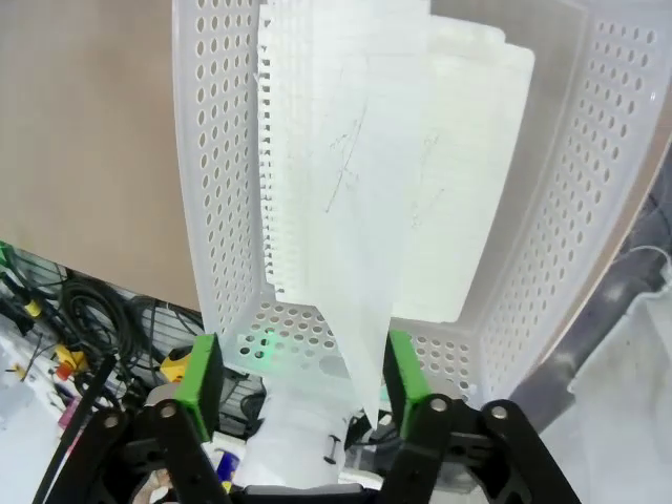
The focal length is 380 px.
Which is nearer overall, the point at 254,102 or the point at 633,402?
the point at 254,102

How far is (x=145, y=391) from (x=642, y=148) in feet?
2.865

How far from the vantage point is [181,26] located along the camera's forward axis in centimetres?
13.5

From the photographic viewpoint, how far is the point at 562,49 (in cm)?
16.5

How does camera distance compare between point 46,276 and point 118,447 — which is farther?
point 46,276

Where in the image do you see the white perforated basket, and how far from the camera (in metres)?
(221,158), 0.203 metres

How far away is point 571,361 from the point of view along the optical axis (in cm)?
149.2

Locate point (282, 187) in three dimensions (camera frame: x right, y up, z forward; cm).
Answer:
(-3.7, 5.0, 25.4)

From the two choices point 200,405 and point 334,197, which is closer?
point 200,405

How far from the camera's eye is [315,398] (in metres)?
0.426

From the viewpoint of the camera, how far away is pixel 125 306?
24.34 inches

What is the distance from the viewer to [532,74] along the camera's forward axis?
0.178 metres

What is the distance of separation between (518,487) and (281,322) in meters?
0.246

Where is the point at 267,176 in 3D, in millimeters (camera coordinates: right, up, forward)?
(-47, 57, 252)

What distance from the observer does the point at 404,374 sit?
118 mm

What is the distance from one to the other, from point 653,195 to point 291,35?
1383 mm

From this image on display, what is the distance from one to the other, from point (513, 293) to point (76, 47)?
1.263 feet

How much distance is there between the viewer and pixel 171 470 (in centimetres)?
7.5
